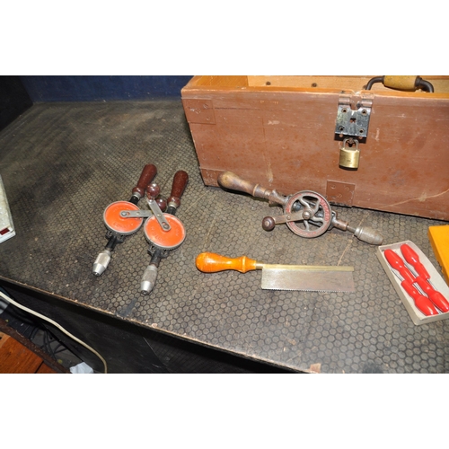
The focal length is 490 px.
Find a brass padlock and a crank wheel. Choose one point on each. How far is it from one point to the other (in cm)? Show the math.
Brass padlock: at (349, 154), depth ≈ 81.3 cm
Crank wheel: at (310, 214), depth ≈ 86.6 cm
Difference in the image plane ≈ 11.3 cm
Depth difference = 86.6 − 81.3 = 5.3 cm
Straight-line distance = √(difference in the image plane² + depth difference²) = √(11.3² + 5.3²) = 12.5 cm
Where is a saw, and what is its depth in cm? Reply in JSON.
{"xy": [282, 274], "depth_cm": 86.1}
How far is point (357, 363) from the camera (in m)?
0.759
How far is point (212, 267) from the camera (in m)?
0.870
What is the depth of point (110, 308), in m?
0.874
